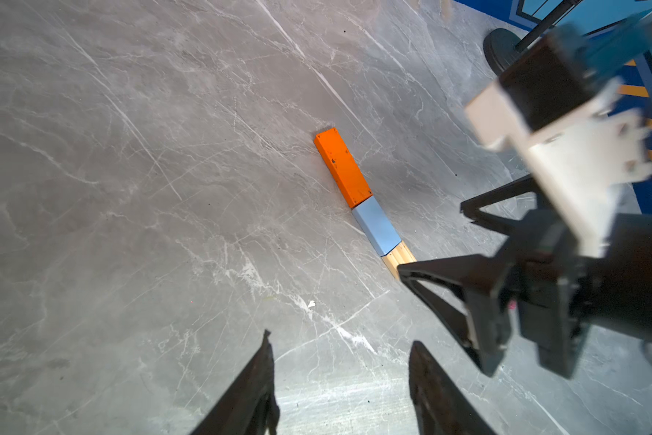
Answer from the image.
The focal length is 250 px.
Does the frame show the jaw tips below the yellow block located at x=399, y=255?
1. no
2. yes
2.
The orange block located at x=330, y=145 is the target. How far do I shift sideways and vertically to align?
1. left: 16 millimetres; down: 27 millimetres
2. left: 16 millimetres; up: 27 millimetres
2.
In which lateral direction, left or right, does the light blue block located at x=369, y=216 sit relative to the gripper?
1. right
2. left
1.
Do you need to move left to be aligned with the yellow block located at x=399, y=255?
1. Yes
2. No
2.
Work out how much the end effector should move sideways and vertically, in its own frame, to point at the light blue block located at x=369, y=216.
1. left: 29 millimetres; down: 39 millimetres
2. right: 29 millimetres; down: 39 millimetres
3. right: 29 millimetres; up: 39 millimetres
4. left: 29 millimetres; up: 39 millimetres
2.
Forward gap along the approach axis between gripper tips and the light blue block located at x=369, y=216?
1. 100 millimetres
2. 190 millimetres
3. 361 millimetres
2.
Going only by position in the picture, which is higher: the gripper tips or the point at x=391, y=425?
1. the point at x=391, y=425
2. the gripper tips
2.
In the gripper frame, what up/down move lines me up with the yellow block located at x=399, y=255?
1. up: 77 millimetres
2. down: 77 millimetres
2.
